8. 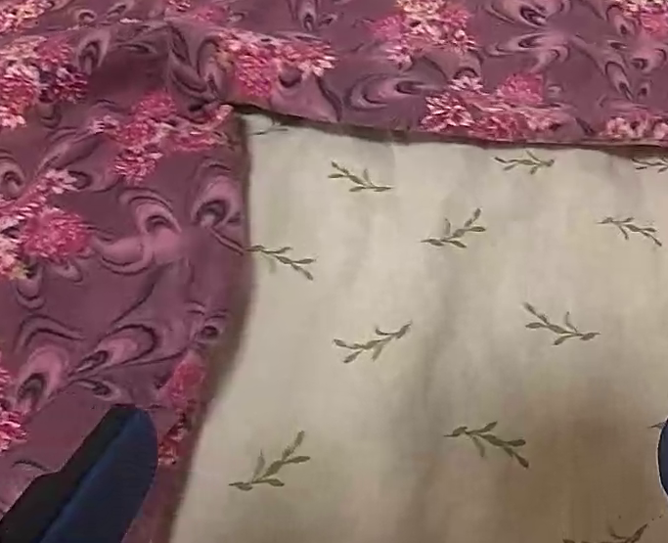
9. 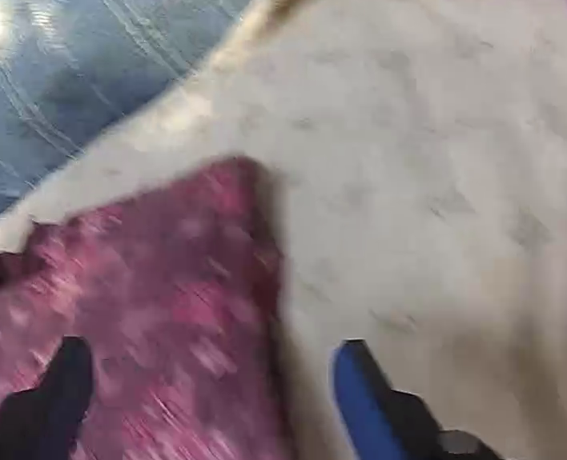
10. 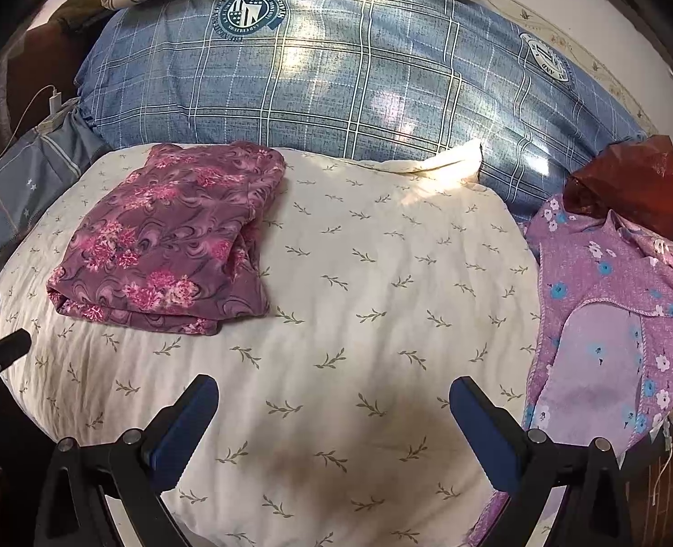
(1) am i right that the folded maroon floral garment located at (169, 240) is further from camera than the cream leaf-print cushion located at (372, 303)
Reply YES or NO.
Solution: NO
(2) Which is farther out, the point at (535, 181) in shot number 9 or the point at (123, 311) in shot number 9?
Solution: The point at (123, 311) in shot number 9
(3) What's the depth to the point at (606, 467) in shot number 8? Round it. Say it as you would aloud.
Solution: Seven inches
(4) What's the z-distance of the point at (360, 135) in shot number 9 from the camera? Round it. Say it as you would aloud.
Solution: Ten inches
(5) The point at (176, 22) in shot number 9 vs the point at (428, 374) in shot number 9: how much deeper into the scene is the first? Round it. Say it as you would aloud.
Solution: Eight inches
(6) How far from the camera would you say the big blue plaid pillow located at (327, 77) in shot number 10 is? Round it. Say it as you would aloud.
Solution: Fifteen inches
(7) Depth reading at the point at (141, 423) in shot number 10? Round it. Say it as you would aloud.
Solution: Six inches
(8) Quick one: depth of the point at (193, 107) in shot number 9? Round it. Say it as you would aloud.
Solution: Fifteen inches
